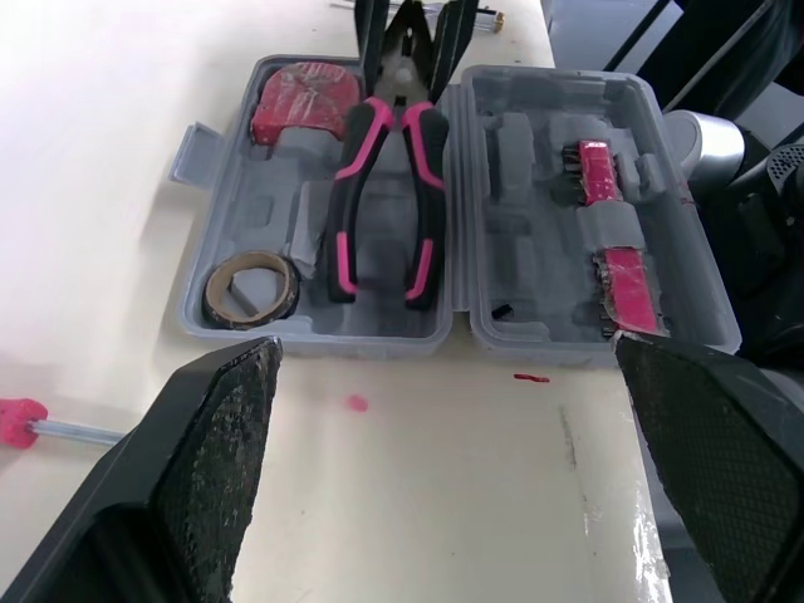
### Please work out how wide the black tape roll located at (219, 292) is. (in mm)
Around 42 millimetres

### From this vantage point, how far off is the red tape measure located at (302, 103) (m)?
Around 0.283 metres

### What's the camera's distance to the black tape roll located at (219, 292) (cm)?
Around 22.7 centimetres

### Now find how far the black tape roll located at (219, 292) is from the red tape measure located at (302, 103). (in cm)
Around 12.5 centimetres

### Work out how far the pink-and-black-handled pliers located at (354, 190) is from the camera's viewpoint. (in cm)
Around 22.5 centimetres

